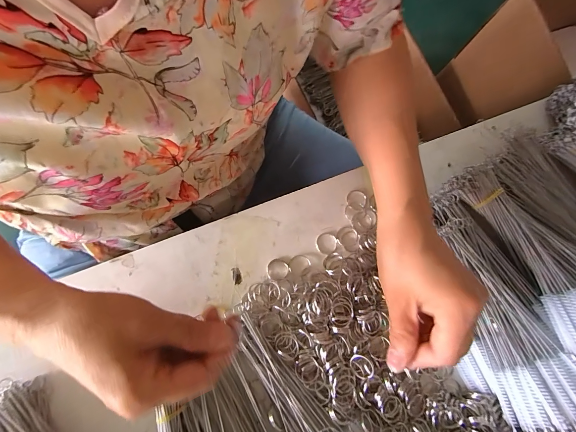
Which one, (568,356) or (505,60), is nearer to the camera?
(568,356)

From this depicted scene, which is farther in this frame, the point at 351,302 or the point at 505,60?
the point at 505,60

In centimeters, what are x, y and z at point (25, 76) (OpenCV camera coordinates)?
(-11.9, -6.3, 13.1)

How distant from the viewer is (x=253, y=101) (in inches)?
8.81

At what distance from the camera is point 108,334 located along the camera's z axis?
16.3 centimetres

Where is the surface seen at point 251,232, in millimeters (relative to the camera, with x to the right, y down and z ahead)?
(-41, 18, 328)

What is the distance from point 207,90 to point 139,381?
180 mm

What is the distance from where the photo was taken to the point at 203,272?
31.8 cm

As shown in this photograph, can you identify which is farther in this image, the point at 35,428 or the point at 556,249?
the point at 556,249

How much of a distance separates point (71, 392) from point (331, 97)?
0.817 metres

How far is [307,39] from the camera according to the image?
0.775ft

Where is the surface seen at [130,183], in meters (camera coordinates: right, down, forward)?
(-0.112, -0.024, 0.206)

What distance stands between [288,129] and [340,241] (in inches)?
7.74

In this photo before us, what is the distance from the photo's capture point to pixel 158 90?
0.566ft

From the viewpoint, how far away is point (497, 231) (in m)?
0.318

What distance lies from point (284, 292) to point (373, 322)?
10.2 cm

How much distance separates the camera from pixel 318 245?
0.332 m

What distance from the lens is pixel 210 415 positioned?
0.272 meters

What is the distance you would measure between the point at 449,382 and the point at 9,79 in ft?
1.437

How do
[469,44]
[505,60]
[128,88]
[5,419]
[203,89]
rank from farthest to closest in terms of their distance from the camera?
[469,44]
[505,60]
[5,419]
[203,89]
[128,88]

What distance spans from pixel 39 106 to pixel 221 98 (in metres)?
0.101

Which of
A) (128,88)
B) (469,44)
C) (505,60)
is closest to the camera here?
(128,88)

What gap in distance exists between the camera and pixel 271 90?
23.3 centimetres
